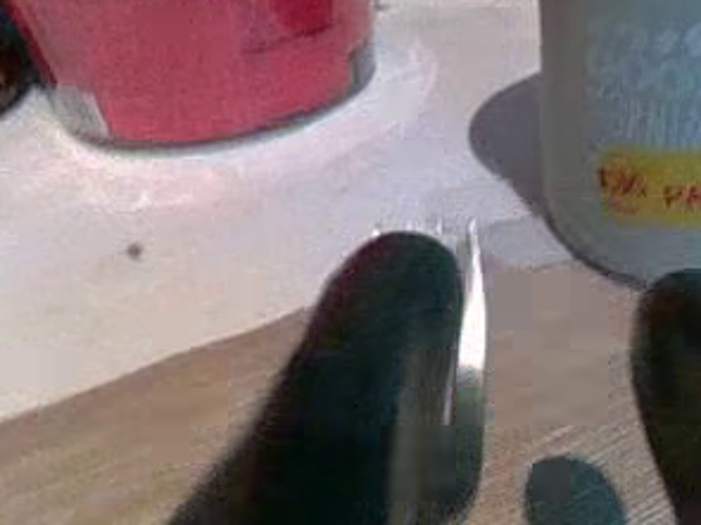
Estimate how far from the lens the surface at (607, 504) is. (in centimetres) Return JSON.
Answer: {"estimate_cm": 15.2}
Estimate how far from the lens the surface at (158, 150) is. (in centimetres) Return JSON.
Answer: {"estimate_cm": 28.7}
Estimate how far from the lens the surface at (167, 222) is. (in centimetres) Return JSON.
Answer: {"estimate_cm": 25.2}
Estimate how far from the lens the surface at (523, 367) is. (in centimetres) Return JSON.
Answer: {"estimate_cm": 18.3}
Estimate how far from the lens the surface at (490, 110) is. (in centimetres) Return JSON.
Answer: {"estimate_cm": 28.0}
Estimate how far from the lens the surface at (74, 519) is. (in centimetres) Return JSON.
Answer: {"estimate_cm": 17.1}
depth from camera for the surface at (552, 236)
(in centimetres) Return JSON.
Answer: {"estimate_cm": 21.7}
